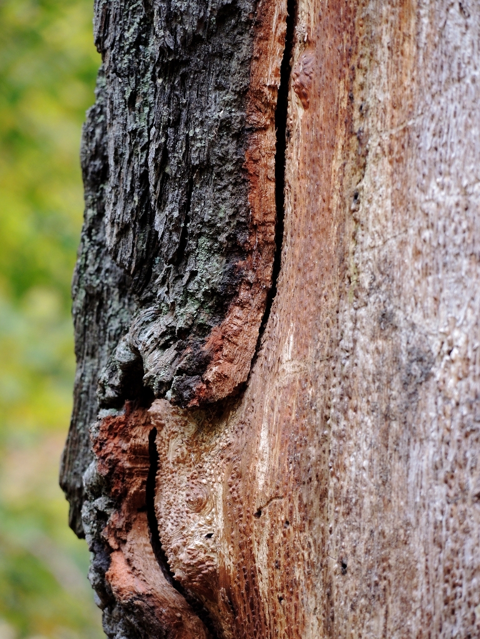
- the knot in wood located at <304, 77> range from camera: 42.1 cm
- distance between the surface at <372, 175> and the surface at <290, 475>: 12.9 cm
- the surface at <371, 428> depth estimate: 38.7 cm
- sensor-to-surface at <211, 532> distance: 44.5 cm
